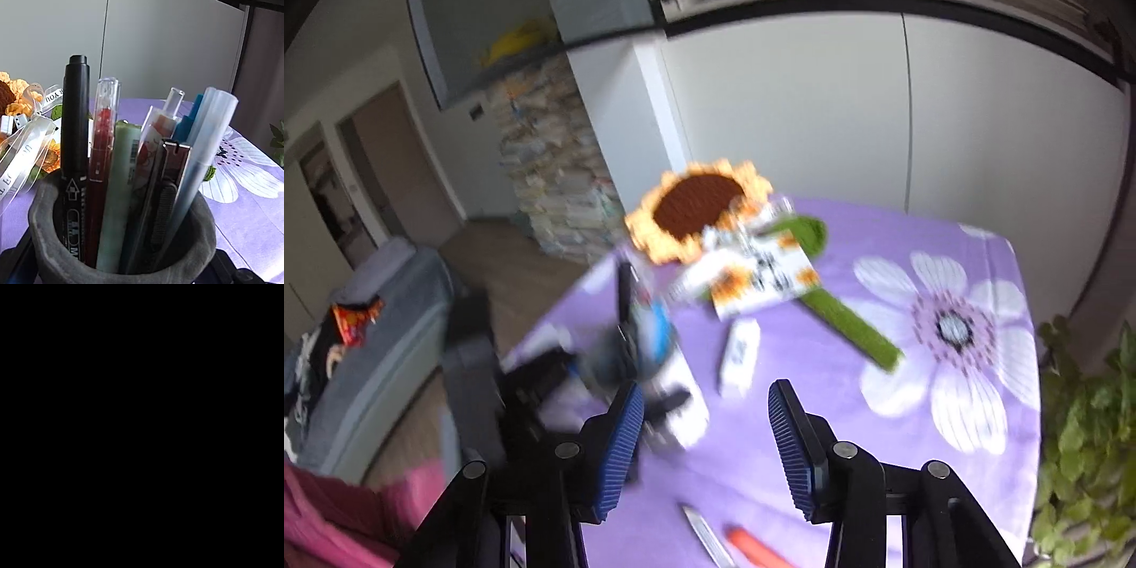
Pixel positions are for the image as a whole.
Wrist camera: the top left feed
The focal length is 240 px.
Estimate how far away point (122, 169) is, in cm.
8.4
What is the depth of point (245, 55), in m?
0.78
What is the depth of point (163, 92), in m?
0.75
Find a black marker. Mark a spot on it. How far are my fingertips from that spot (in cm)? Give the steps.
Where the fingertips would meet: at (116, 227), depth ≈ 13.1 cm
Black marker: at (75, 160), depth ≈ 9.0 cm
Forward = object depth - fingertip depth = 9.0 - 13.1 = -4.1 cm
Right of the fingertips ≈ -1.6 cm
Down from the fingertips ≈ -3.7 cm
Distance = √(forward² + right² + down²) = √((-4.1)² + (-1.6)² + (-3.7)²) = 5.7 cm
